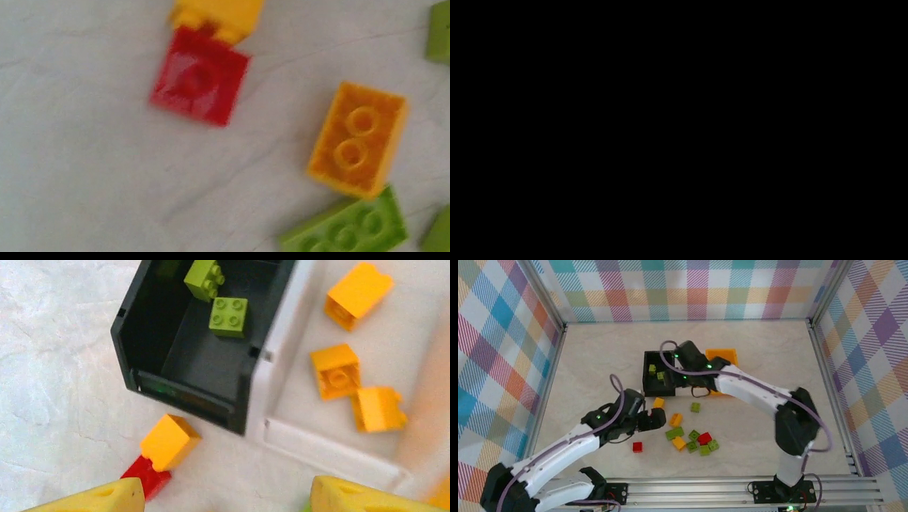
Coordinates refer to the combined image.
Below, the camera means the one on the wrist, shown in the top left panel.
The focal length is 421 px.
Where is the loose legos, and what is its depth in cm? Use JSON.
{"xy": [357, 139], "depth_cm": 19.2}
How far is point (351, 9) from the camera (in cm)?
21.8
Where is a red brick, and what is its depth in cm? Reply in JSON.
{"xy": [198, 76], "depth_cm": 16.5}
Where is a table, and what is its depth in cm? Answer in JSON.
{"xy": [61, 185], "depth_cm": 16.6}
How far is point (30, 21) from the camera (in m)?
0.163
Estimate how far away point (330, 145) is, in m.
0.195
